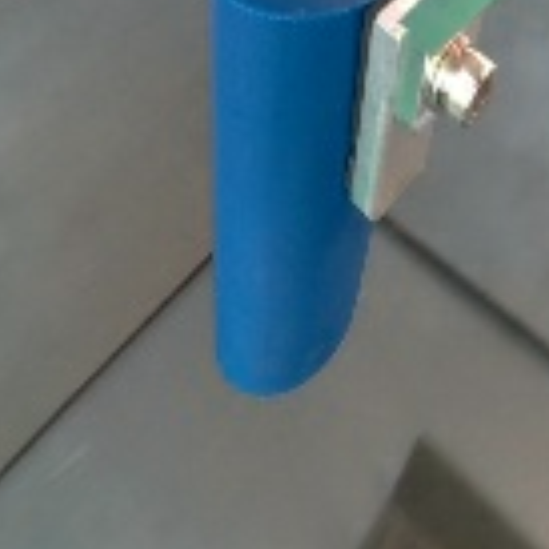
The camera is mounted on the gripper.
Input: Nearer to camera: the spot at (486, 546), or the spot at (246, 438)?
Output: The spot at (486, 546).
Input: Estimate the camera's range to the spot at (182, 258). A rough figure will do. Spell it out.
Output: Five hundred ten millimetres.
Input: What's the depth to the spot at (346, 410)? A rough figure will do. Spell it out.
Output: Four hundred fifty-nine millimetres.
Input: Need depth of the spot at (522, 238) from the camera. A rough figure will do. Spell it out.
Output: Four hundred seventy-two millimetres.
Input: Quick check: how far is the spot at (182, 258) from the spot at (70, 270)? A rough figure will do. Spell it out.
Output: Ninety millimetres.
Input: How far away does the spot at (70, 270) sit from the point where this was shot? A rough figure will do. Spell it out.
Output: Four hundred sixty-three millimetres.
